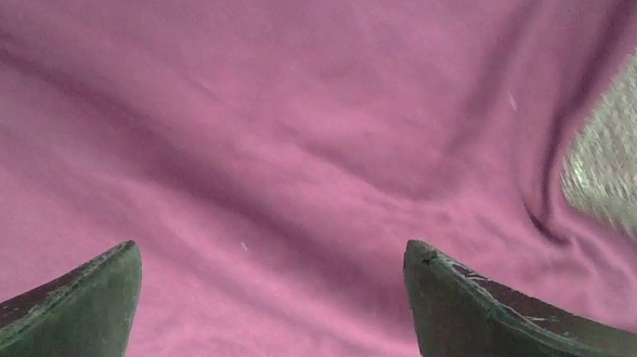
end effector tip to the cloth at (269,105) distance (mm) ... 87
